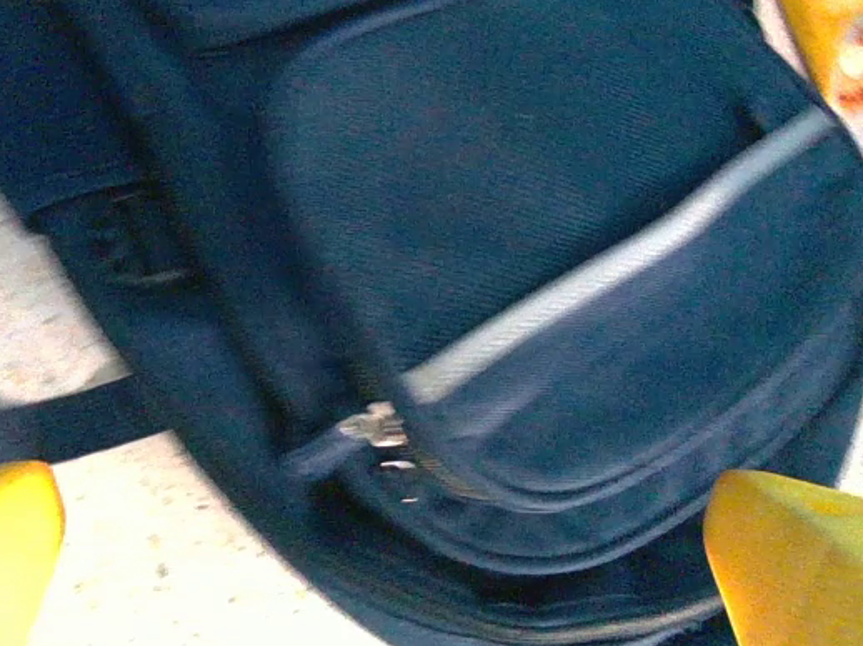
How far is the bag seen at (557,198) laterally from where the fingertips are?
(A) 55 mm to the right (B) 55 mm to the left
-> (A)
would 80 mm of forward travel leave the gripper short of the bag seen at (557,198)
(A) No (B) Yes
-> (B)
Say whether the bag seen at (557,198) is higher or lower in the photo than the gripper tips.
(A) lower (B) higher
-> (B)
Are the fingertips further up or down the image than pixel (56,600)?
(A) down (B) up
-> (B)
